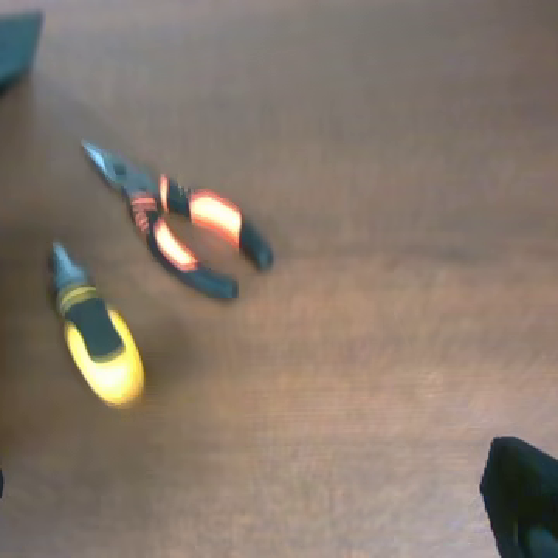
the screwdriver est. width - 0.028 m.
less depth (the screwdriver vs the pliers) - The screwdriver.
